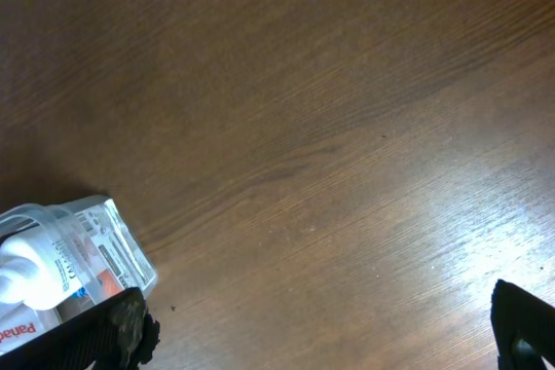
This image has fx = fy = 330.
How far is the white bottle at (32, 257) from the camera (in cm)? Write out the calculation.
Physical span ≈ 6.2 cm
Opposite edges: (29, 306), (34, 227)
Span in pixels = √((34 − 29)² + (306 − 227)²) = 79 px
Depth = focal length × physical span / span in pixels = 330 × 6.2 / 79 = 25.9 cm
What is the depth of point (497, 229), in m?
0.346
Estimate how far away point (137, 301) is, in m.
0.090
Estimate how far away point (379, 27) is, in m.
0.309
